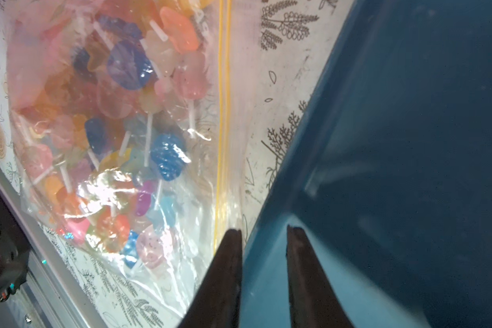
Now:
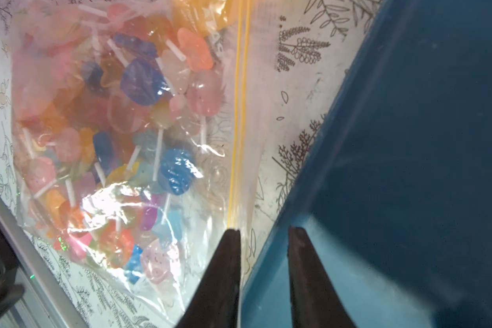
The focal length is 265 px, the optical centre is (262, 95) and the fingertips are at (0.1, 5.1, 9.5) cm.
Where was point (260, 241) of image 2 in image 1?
[250, 227]
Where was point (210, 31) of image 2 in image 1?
[194, 9]
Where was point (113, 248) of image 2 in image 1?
[108, 233]
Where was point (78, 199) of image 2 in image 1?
[74, 185]
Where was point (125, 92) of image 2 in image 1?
[112, 76]
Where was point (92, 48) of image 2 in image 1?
[74, 31]
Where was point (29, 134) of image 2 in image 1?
[25, 122]
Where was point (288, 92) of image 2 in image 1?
[276, 72]
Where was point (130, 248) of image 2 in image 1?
[124, 234]
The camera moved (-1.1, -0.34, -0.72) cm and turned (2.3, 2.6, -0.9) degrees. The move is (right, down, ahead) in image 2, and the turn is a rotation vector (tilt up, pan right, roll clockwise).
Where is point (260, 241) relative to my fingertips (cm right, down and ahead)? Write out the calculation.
Same point in image 1: (250, 227)
Lens distortion: small
With the camera's turn undone = (250, 227) rotated by (-2.3, -2.6, 0.9) degrees = (235, 241)
Disparity in x = 235 - 260 = -25 px
Pixels from centre = 235 - 262 = -27 px
Depth = (focal length * move right - pixels from centre * move ahead) / disparity = (265 * (-1.1) - (-27) * (-0.72)) / (-25) = (-291.5 - 19.44) / (-25) = -310.94 / (-25) = 12.4 cm
Right of the camera ~ -0.1 cm
Down from the camera ~ 6.4 cm
Offset = (right, down, depth) - fingertips = (-0.1, 6.4, 12.4) - (0.1, 5.1, 9.5) = (-0.2, 1.3, 2.9) cm
Between the fingers? no
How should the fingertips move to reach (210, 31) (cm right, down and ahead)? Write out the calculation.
Same point in image 1: (194, 9)
Lens distortion: small
With the camera's turn undone = (194, 9) rotated by (-2.3, -2.6, 0.9) degrees = (183, 18)
Disparity in x = 183 - 210 = -27 px
Pixels from centre = 183 - 262 = -79 px
Depth = (focal length * move right - pixels from centre * move ahead) / disparity = (265 * (-1.1) - (-79) * (-0.72)) / (-27) = (-291.5 - 56.88) / (-27) = -348.38 / (-27) = 12.9 cm
Right of the camera ~ -2.5 cm
Down from the camera ~ -2.9 cm
Offset = (right, down, depth) - fingertips = (-2.5, -2.9, 12.9) - (0.1, 5.1, 9.5) = (-2.6, -8.0, 3.4) cm
Between the fingers? no
